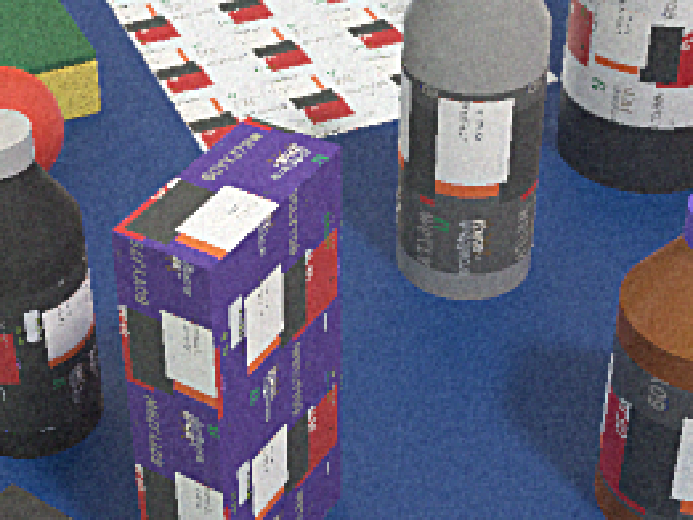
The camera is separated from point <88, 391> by 647 mm.
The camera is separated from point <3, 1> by 881 mm.
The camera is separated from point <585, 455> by 654 mm.
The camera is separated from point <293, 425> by 567 mm.
